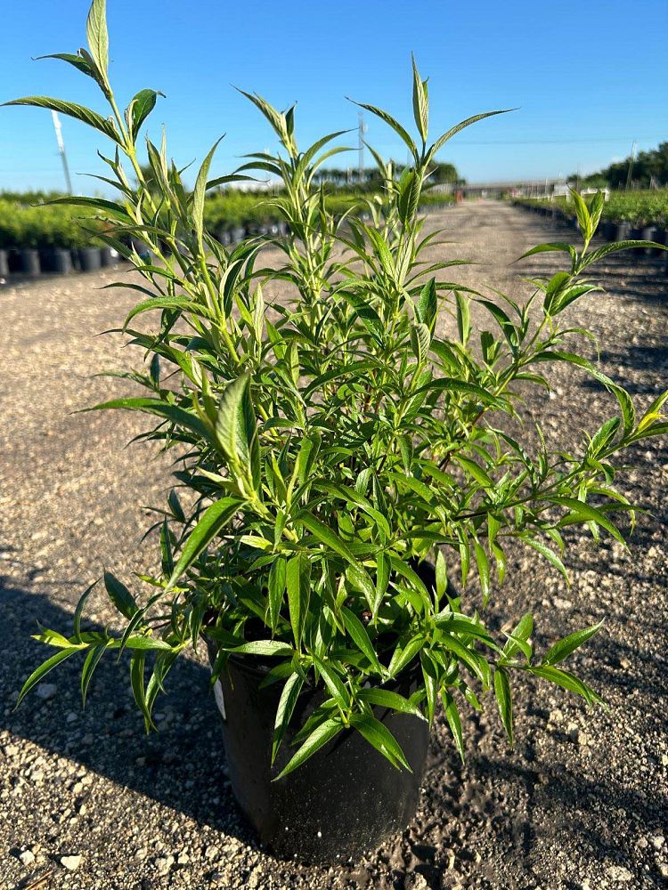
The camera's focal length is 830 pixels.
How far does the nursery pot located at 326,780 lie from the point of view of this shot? 108.8 centimetres
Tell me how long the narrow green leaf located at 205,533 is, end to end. 9.2 centimetres
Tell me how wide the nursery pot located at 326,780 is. 30.0 centimetres
